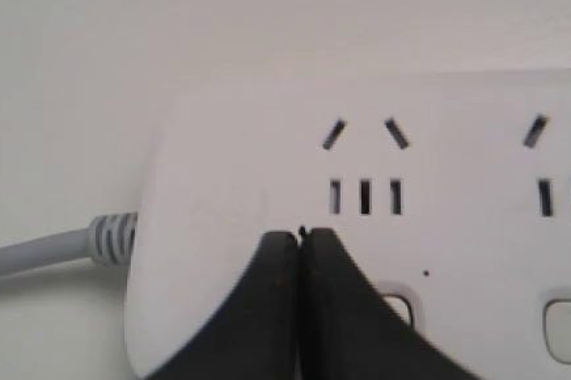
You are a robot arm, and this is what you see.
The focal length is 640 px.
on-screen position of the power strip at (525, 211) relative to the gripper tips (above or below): above
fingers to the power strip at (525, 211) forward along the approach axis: 1.3 cm
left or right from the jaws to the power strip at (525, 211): right
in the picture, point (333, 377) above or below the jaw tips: below
